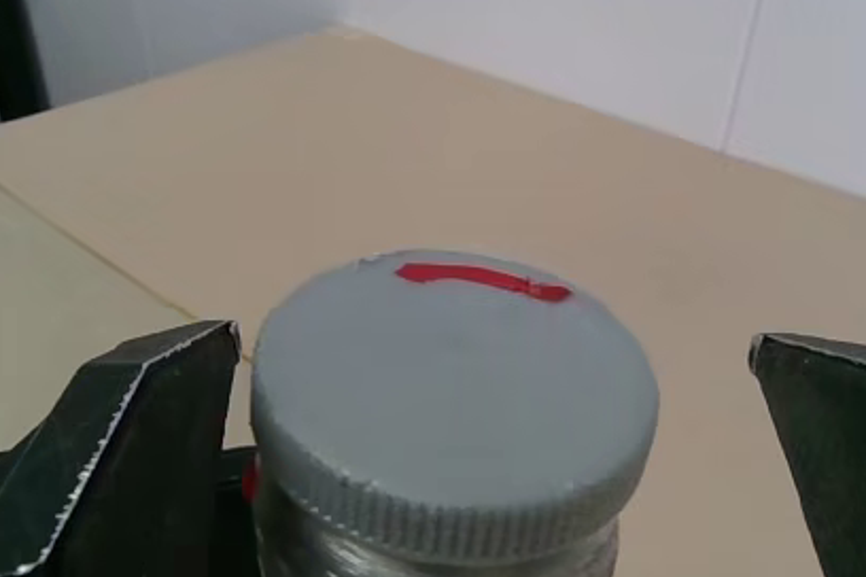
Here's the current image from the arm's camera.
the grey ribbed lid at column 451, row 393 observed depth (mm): 83
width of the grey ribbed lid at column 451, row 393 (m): 0.042
